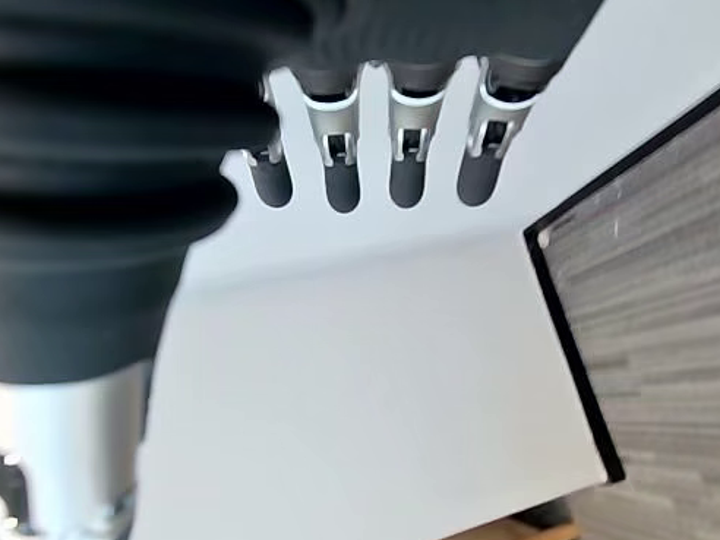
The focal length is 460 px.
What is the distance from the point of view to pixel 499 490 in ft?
3.260

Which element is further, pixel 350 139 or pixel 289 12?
pixel 350 139

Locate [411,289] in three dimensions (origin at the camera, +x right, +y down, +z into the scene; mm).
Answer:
(117, 43, 1056)

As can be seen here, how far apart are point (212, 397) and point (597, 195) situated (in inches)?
35.30

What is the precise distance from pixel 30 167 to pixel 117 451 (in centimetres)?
8.7

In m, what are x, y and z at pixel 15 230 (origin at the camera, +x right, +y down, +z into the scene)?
(-0.046, -0.005, 0.060)

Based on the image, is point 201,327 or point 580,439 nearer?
point 201,327

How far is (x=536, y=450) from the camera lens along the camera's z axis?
1035mm

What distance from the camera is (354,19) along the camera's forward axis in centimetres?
7.9

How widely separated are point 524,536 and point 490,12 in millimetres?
1465

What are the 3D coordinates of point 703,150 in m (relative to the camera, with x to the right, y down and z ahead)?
(0.557, -0.195, 0.788)

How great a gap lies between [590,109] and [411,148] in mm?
592

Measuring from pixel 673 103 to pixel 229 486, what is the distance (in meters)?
0.964

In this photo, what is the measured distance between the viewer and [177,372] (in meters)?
0.900

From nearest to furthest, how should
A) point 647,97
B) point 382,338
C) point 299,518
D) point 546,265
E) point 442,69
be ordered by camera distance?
point 442,69, point 647,97, point 299,518, point 382,338, point 546,265

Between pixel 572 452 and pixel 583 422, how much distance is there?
0.243 ft

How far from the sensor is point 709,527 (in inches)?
35.03

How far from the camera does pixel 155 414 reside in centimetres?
87.4

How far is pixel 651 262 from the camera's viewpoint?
2.987 ft

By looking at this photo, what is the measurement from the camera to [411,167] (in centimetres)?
17.0

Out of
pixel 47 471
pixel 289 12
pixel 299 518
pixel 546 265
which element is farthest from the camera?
pixel 546 265

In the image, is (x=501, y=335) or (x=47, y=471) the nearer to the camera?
(x=47, y=471)

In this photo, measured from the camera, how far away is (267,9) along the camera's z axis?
63 mm
